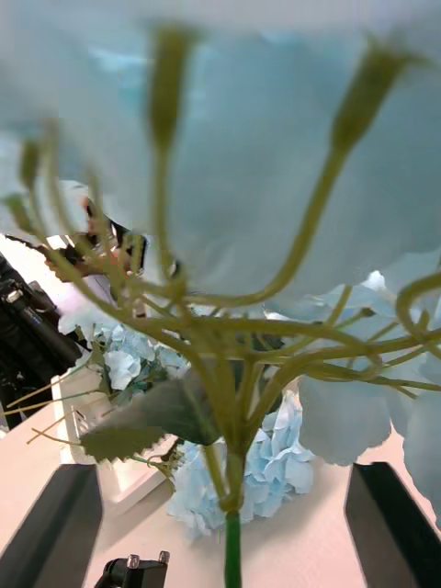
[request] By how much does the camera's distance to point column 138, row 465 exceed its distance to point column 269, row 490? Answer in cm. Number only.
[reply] 15.1
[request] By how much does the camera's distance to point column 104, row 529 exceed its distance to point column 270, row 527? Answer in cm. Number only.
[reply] 8.6
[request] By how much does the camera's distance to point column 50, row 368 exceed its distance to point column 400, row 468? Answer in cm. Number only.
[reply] 59.4
